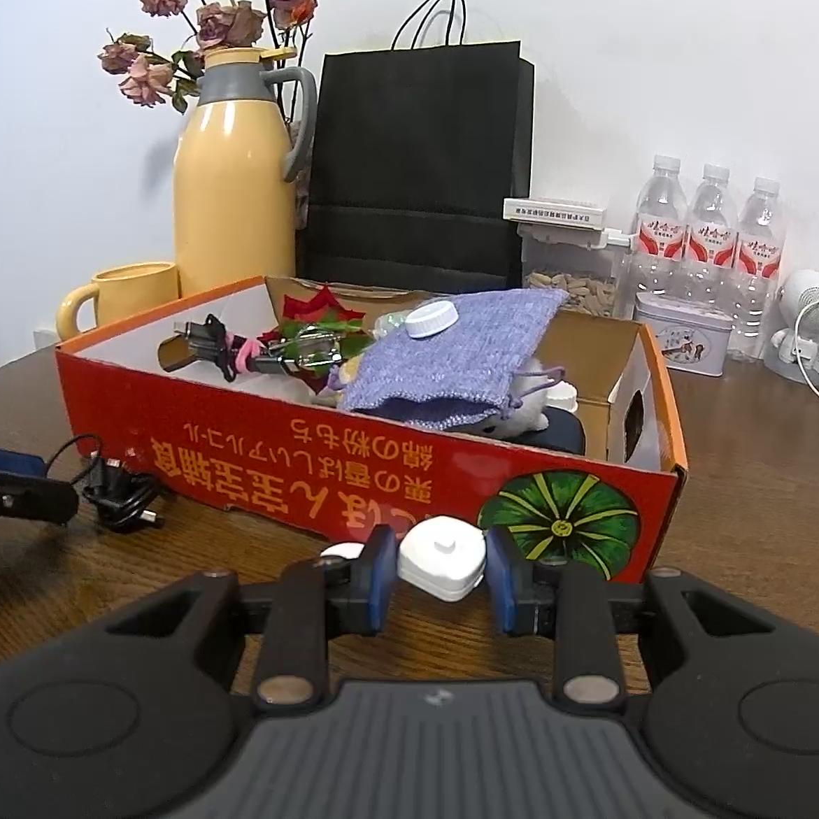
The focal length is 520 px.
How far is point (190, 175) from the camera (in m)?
0.45
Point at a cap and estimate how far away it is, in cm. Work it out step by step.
Position in the image: (430, 318)
Edge pixels: (407, 330), (454, 307)
Span in the image = sqrt((454 - 407)**2 + (330 - 307)**2) = 52 px
Real span ~ 2.9 cm
Distance = focal length * real span / span in the image = 520 * 2.9 / 52 = 29.0 cm
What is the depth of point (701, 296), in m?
0.54
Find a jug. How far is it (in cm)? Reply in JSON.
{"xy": [239, 164], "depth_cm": 45.3}
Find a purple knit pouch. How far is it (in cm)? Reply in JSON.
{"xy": [441, 381], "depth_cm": 22.3}
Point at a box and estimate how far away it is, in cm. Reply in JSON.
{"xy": [321, 470], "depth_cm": 20.5}
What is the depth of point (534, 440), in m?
0.27
